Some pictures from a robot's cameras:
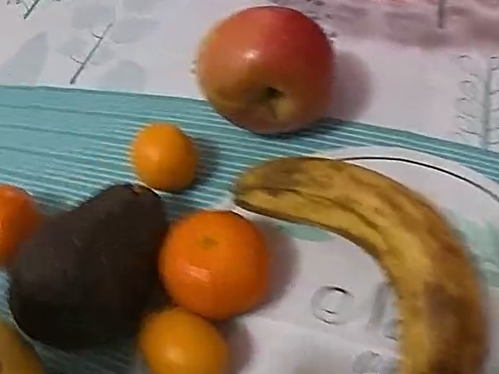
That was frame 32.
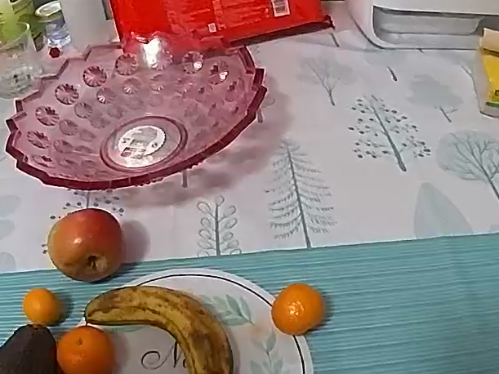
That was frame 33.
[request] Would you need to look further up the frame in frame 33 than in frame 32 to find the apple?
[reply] no
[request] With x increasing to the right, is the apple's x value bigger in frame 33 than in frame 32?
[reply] no
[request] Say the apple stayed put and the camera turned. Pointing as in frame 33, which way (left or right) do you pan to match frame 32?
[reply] left
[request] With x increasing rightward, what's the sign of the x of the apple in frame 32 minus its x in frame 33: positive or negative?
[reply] positive
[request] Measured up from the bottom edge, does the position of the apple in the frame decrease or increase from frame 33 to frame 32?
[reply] increase
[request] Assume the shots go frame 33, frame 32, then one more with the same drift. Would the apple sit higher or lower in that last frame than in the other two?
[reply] higher
